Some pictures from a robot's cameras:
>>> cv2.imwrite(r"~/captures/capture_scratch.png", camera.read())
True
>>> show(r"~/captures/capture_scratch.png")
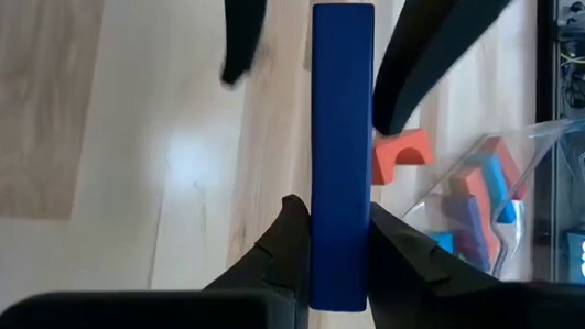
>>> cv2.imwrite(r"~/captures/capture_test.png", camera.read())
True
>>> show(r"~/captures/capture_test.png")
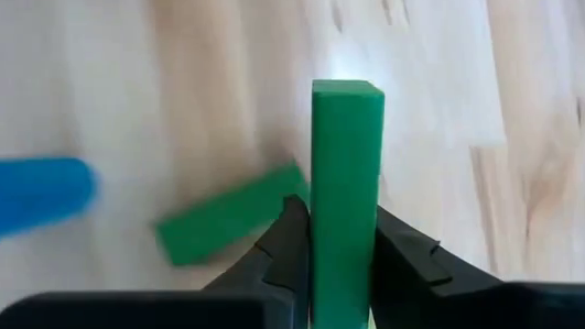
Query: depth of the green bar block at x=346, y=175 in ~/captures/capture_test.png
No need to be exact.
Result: 7cm
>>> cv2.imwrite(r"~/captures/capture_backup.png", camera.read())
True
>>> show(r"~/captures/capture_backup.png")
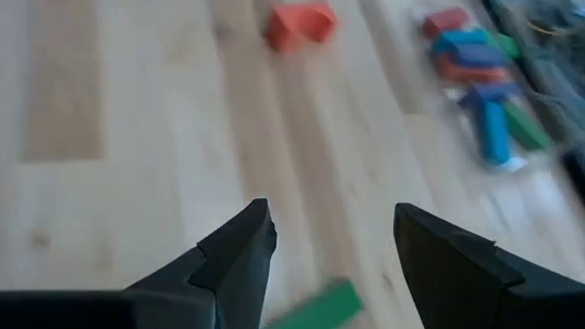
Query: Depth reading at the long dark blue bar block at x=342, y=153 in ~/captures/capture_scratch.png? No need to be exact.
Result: 9cm
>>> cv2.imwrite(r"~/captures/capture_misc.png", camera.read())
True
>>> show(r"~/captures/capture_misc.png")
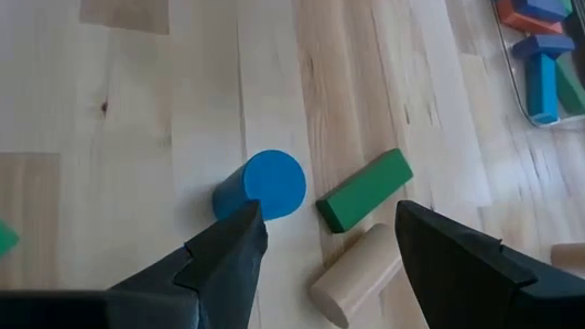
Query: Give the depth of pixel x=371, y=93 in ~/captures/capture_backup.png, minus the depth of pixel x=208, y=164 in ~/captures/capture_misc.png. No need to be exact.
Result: 15cm
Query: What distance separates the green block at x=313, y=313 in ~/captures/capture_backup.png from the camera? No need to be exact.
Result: 23cm
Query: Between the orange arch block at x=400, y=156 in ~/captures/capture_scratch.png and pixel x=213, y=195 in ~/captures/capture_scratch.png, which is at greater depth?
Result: the orange arch block at x=400, y=156 in ~/captures/capture_scratch.png
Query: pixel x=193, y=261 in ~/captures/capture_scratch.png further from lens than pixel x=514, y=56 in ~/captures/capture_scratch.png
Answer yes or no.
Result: no
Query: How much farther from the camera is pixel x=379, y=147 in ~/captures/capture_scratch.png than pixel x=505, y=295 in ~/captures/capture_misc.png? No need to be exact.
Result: 20cm
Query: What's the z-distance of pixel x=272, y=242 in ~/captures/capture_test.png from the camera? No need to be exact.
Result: 8cm
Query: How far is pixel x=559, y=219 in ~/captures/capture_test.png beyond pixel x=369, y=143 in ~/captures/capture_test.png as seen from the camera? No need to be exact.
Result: 12cm
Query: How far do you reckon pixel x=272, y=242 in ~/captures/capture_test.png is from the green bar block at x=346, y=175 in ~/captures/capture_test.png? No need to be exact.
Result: 2cm
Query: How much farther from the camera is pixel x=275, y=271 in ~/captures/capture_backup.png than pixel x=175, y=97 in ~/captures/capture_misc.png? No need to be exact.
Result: 4cm
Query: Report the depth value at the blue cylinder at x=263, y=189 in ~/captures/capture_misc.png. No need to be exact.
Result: 15cm
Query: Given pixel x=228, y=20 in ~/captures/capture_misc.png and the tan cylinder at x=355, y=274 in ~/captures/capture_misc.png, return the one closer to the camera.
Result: the tan cylinder at x=355, y=274 in ~/captures/capture_misc.png
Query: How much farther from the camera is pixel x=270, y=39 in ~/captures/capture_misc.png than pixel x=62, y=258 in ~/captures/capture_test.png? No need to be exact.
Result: 7cm
